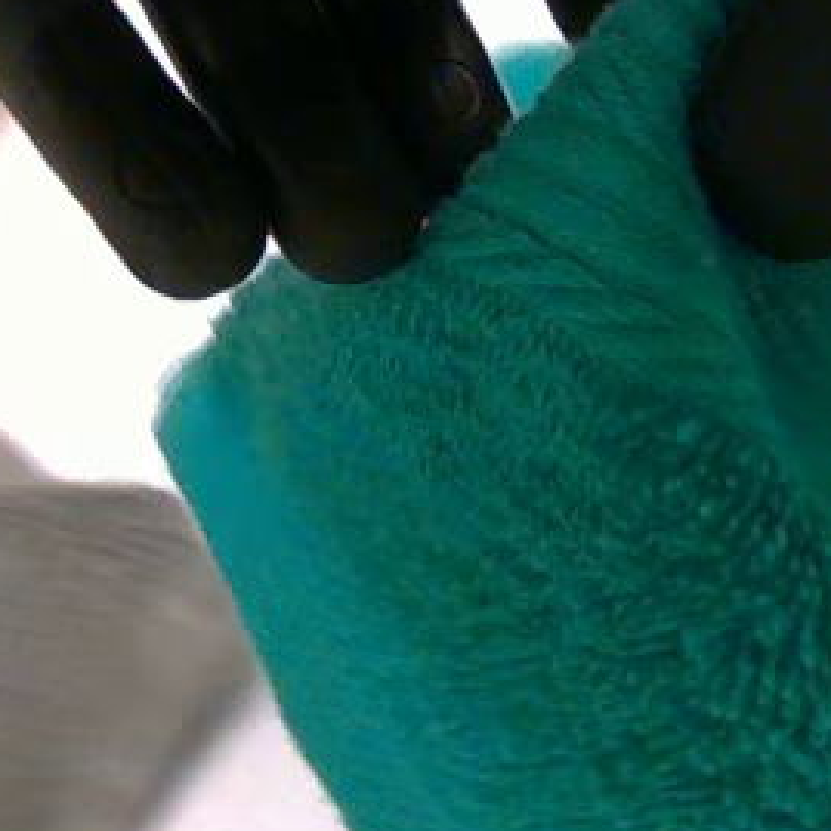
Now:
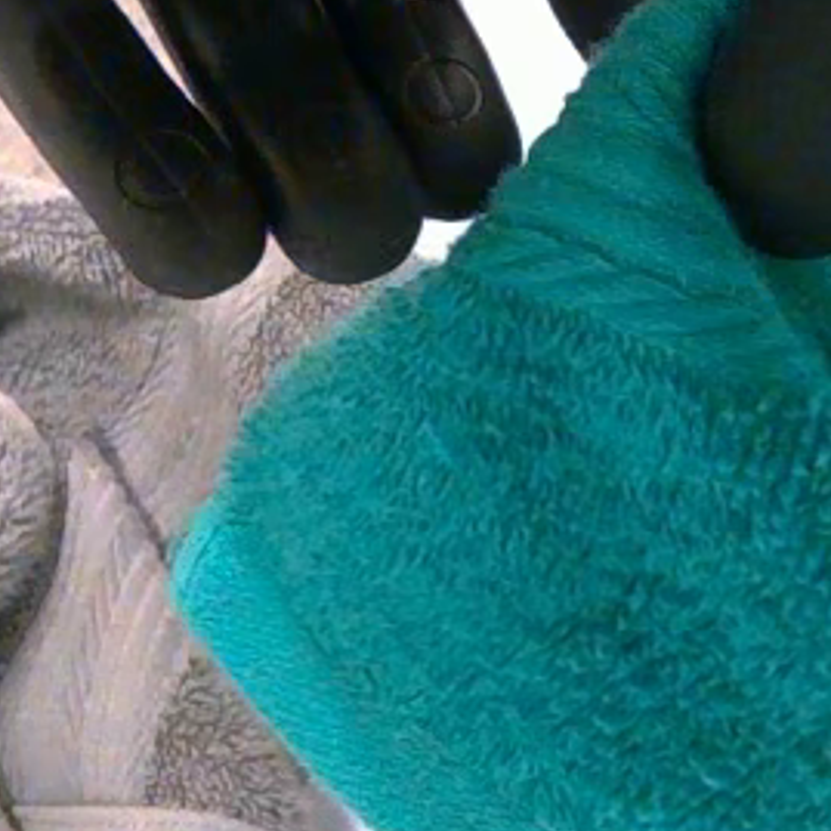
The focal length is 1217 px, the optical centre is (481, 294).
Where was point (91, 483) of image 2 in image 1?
out of view
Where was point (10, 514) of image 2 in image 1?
out of view
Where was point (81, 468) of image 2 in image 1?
out of view
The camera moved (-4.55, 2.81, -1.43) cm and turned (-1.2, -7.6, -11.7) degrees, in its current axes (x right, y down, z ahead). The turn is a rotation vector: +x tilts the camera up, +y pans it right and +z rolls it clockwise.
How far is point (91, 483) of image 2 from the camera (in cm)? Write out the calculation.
Same point in image 1: out of view, so can't triangulate
Depth by eye ≈ 25.5 cm
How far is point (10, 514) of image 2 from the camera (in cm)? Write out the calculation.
Same point in image 1: out of view, so can't triangulate
Depth by eye ≈ 23.3 cm
